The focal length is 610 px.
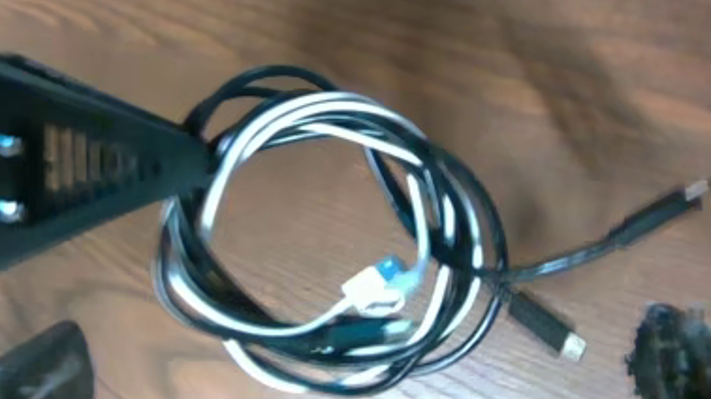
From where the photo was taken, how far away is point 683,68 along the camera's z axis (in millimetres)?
306

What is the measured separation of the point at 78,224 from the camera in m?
0.197

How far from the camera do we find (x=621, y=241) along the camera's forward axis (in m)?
0.304

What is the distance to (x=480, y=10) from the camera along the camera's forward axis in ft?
1.186

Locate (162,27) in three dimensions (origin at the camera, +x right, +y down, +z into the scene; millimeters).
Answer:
(-155, -139, 481)

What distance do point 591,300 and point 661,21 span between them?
0.490ft

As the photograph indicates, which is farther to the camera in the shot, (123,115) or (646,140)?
(646,140)

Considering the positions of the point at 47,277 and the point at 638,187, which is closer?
the point at 638,187

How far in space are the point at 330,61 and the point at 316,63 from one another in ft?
0.033

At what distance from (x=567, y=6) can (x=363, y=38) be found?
12.7 cm

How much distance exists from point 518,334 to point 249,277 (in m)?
0.173

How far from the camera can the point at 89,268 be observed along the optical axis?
18.32 inches

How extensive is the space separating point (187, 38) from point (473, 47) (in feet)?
0.757

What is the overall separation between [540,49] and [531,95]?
2.7 centimetres

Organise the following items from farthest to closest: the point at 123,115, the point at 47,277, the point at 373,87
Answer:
1. the point at 47,277
2. the point at 373,87
3. the point at 123,115

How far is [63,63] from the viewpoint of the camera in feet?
1.736

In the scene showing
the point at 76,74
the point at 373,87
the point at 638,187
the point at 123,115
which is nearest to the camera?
the point at 123,115

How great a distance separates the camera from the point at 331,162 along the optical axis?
38.8 cm

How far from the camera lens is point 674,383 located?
0.286 feet

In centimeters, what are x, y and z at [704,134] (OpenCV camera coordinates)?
(17.0, -3.2, 29.7)

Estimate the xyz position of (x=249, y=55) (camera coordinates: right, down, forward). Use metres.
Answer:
(-0.077, -0.105, 0.435)

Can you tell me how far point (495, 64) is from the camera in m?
0.351

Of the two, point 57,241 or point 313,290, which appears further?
point 313,290
